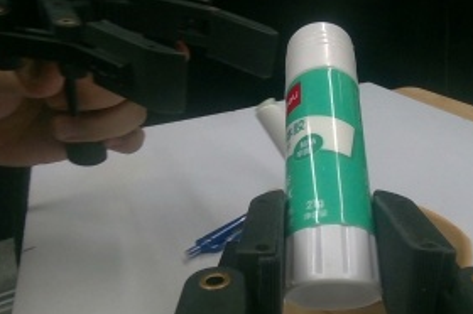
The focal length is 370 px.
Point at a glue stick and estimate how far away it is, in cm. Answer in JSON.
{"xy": [331, 269], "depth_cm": 8.3}
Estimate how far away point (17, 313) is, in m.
0.228
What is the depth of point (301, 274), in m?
0.084
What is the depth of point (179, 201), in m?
0.331
